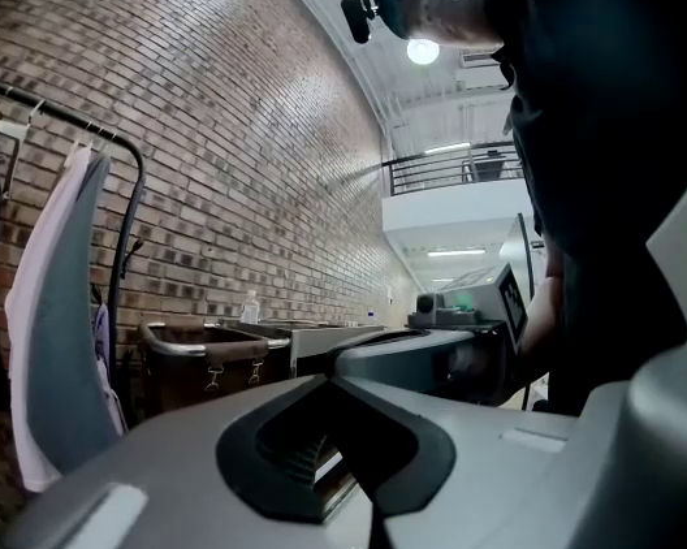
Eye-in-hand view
Who's closer to the camera, the brown bag near <203, 355> or point <400, 355>?
[1] the brown bag near <203, 355> [2] point <400, 355>
Answer:
2
Who's closer to the camera, point <420, 194> or point <475, 137>?
[1] point <475, 137> [2] point <420, 194>
Answer:
2
Who's closer to the camera, point <259, 227> or point <393, 232>?
[1] point <259, 227> [2] point <393, 232>
Answer:
1
